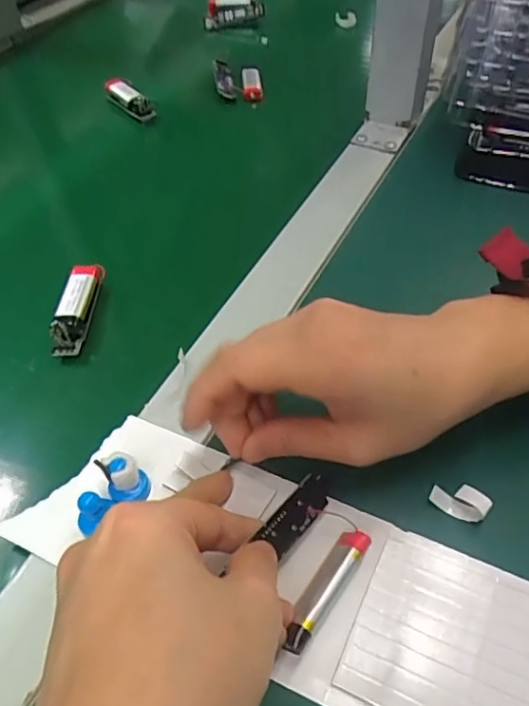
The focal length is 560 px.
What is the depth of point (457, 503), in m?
0.255
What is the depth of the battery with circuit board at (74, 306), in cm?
34.0
